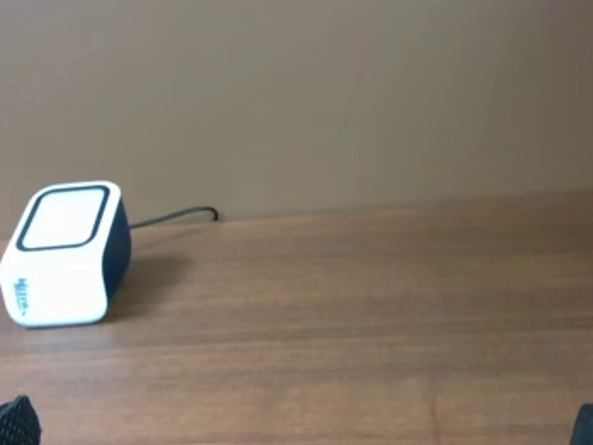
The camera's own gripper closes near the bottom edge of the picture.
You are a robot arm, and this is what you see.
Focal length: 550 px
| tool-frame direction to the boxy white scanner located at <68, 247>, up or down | down |
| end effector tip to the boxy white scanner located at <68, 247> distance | 421 millimeters |
